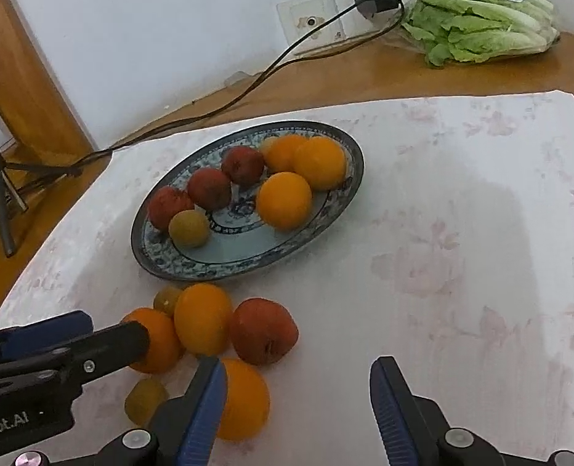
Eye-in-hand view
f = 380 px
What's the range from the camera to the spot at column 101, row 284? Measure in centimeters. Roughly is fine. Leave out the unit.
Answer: 27
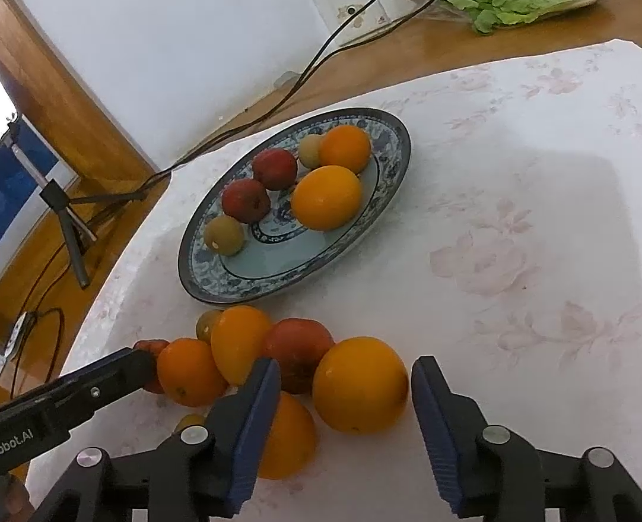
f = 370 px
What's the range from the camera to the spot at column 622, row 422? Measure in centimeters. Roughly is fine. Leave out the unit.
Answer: 8
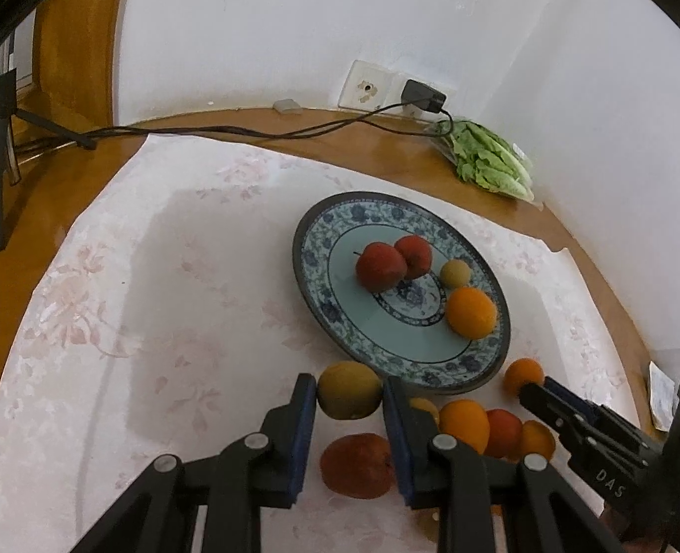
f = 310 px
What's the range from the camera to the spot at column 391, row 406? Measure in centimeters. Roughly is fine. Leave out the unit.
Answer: 9
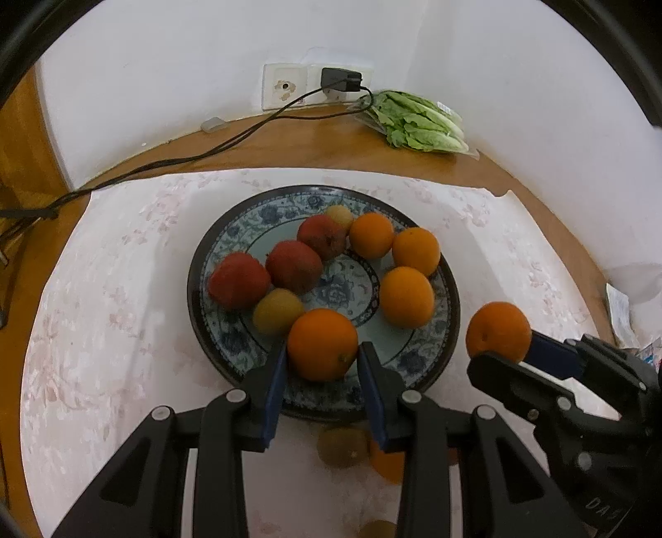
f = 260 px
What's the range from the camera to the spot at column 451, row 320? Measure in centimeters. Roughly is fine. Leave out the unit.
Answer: 15
